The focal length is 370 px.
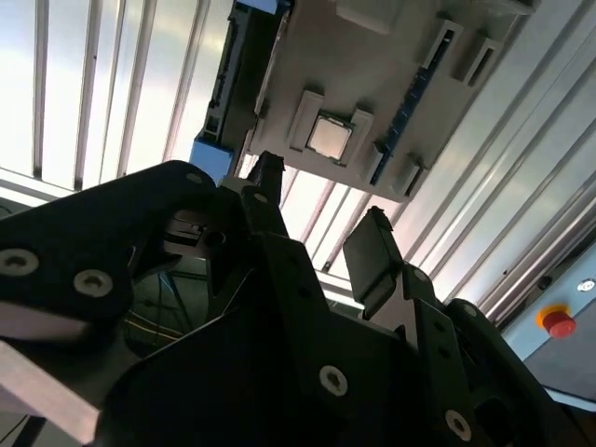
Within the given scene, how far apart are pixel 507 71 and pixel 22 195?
1.588 feet

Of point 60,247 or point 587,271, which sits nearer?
point 60,247

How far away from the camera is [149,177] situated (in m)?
0.10

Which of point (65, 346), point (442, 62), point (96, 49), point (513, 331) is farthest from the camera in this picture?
point (513, 331)

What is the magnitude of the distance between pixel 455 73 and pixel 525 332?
312 mm

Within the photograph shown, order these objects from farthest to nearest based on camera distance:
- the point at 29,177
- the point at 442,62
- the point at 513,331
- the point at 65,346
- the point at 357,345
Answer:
the point at 513,331, the point at 29,177, the point at 442,62, the point at 357,345, the point at 65,346

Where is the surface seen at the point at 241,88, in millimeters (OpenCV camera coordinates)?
(-26, -63, 174)

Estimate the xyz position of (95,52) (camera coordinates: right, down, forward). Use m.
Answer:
(-0.171, -0.144, 0.311)

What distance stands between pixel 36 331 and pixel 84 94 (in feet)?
1.10

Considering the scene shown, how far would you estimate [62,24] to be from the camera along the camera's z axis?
300 mm

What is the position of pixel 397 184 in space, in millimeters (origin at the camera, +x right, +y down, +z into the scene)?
(96, -35, 353)

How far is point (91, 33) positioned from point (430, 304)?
0.34 meters

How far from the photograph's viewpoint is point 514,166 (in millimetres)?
361

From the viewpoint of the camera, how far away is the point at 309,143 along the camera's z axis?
338 mm

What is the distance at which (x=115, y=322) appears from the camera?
0.207ft

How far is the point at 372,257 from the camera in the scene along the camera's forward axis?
13.3 centimetres

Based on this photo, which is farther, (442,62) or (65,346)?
(442,62)

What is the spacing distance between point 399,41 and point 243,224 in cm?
26.3

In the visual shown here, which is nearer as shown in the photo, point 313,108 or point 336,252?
point 313,108

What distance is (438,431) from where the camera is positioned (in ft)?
0.21

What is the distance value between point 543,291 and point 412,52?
302 millimetres

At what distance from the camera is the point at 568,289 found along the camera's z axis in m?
0.39

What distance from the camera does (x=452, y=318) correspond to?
11.2 centimetres
